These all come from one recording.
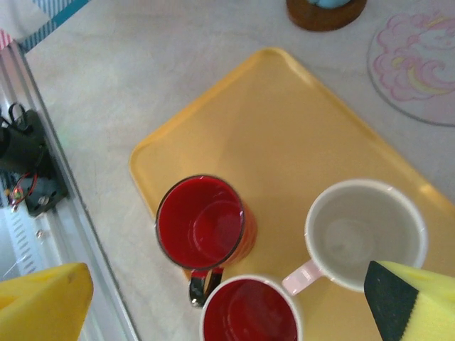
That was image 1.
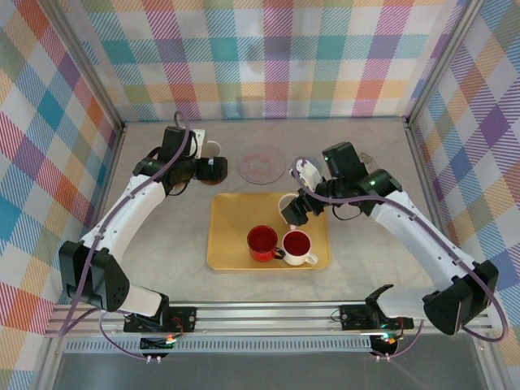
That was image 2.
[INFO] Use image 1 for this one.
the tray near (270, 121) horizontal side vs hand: Right
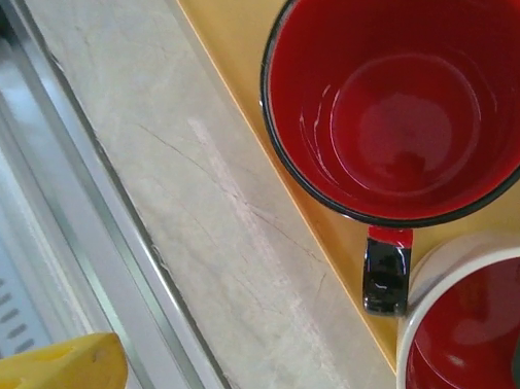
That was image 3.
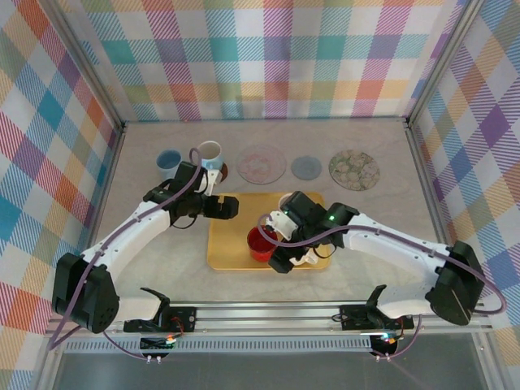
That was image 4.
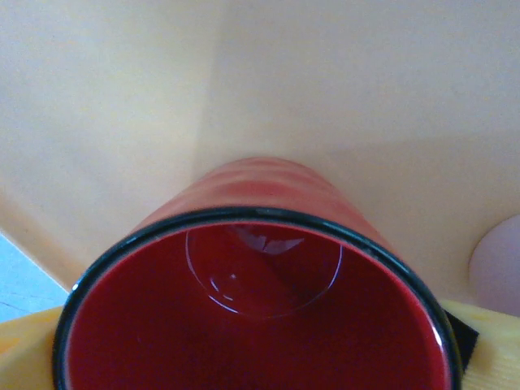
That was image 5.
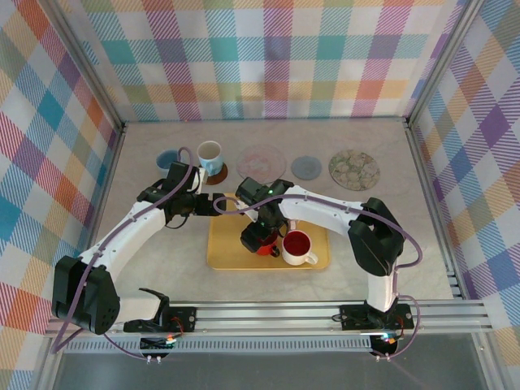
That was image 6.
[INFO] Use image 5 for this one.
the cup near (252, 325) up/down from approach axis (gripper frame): Down by 3 centimetres
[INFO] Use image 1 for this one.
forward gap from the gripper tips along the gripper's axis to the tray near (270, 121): 29 centimetres
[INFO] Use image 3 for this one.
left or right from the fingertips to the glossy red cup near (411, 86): Right
